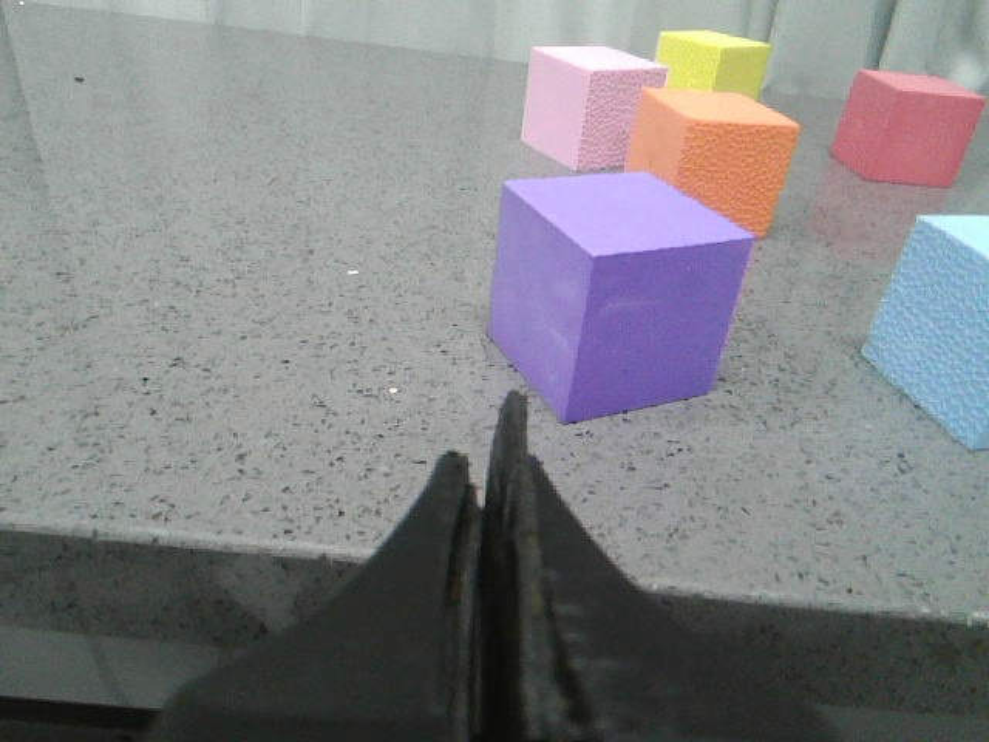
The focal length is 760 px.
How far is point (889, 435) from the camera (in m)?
0.254
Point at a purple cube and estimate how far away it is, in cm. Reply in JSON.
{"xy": [615, 289], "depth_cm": 22.0}
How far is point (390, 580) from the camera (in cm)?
7.9
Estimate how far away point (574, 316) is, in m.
0.224
